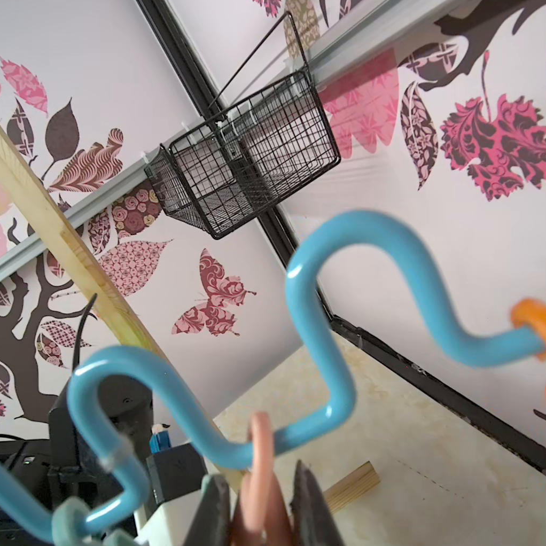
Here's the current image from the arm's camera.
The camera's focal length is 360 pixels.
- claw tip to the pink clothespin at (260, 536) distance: 25 millimeters
